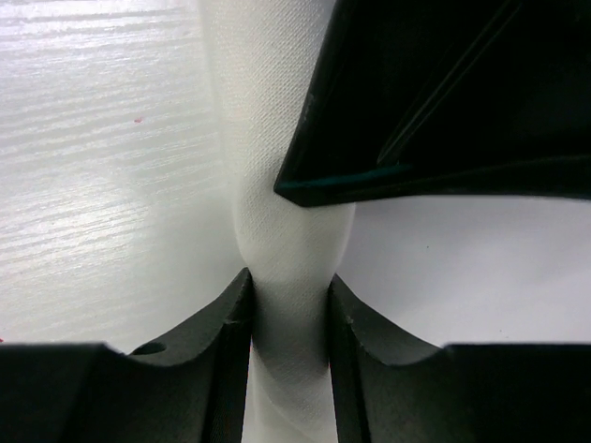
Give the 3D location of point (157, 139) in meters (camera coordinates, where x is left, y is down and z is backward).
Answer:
(0.050, -0.030, -0.132)

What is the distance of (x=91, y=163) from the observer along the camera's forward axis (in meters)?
0.128

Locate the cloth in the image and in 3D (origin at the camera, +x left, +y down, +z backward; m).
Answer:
[290, 243], at (0.001, 0.007, -0.117)

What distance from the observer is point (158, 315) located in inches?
5.87

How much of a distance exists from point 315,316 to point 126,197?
0.081 meters

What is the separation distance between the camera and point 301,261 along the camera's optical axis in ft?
0.389

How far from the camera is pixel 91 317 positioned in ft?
0.466

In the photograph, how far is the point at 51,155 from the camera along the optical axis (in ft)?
0.408

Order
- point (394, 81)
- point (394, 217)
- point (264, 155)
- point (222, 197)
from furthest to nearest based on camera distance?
point (394, 217)
point (222, 197)
point (264, 155)
point (394, 81)

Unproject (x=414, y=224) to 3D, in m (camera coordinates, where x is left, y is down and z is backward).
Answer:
(-0.056, 0.001, -0.172)

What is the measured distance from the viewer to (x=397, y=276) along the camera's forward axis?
17.7 centimetres

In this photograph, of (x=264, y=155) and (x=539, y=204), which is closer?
(x=264, y=155)

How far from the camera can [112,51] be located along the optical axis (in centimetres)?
12.2

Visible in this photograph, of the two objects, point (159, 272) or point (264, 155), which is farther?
point (159, 272)

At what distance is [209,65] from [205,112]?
0.055 feet

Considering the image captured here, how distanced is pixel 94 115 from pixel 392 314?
0.155 m

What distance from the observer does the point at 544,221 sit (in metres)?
0.195
